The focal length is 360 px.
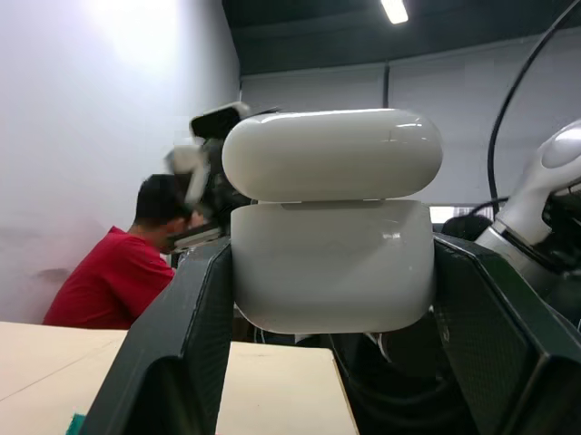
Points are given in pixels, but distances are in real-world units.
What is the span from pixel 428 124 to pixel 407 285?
0.124ft

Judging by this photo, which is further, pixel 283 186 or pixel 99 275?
pixel 99 275

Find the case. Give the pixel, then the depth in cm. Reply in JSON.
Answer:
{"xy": [331, 263], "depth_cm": 8.7}

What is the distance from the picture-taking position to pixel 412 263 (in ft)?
0.279

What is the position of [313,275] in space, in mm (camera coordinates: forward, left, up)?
(87, -5, -14)

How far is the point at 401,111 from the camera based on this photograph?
83 millimetres

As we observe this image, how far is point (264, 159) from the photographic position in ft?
0.267

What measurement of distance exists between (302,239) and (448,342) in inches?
1.66

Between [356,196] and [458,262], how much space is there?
2.8 cm

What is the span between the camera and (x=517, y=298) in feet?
0.210

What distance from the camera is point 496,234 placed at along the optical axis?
0.986ft

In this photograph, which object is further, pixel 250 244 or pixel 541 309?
pixel 250 244

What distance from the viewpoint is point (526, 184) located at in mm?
287

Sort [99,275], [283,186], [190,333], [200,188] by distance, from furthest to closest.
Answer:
[99,275]
[200,188]
[283,186]
[190,333]

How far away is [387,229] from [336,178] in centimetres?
1.8

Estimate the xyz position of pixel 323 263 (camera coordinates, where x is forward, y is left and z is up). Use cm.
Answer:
(8.7, -0.8, -1.1)

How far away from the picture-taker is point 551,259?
0.270 metres

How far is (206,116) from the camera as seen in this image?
0.267 m
